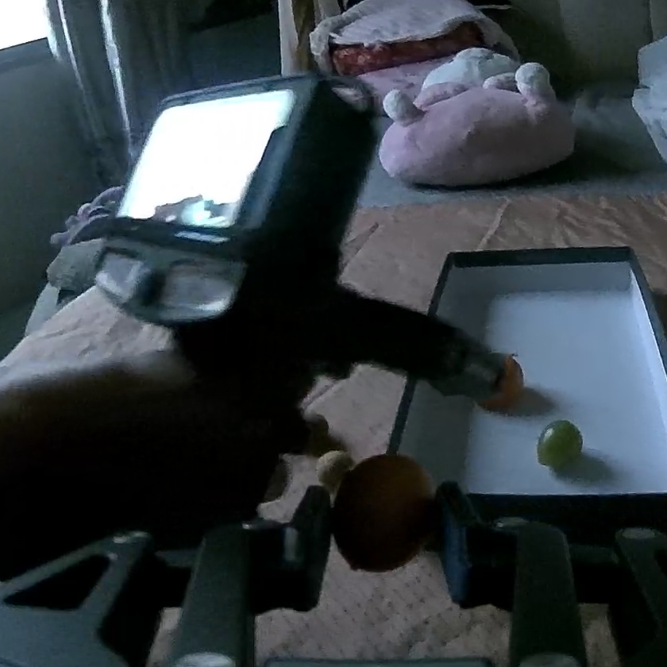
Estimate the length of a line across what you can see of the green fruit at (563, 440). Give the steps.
Actual size ≈ 3.1 cm
Edges: (540, 464), (577, 427)
Apparent size = √((577 - 540)² + (464 - 427)²) = 52 px
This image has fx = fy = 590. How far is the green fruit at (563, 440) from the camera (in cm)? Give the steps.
Distance = focal length × actual size / apparent size = 590 × 3.1 / 52 = 35.2 cm
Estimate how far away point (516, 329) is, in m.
0.484
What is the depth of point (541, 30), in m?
1.717
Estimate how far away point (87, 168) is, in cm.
161.1
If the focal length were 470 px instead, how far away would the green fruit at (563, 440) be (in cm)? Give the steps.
Distance = focal length × actual size / apparent size = 470 × 3.1 / 52 = 28.0 cm
